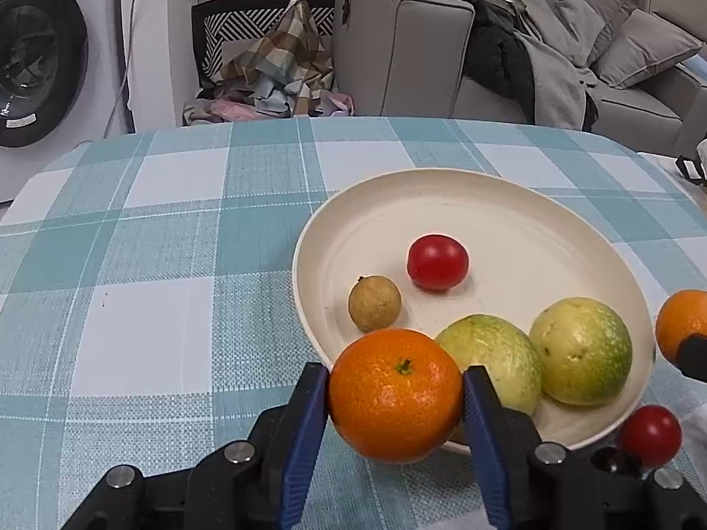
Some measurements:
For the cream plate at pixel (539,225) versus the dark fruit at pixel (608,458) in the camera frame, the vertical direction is up.
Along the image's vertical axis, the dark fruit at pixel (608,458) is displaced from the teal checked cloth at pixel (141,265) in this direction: down.
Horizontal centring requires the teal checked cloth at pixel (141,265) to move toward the right.
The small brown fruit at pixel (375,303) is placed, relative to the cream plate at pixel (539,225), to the left in this shot.
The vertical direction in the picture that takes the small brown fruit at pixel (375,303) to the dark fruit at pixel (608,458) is down.
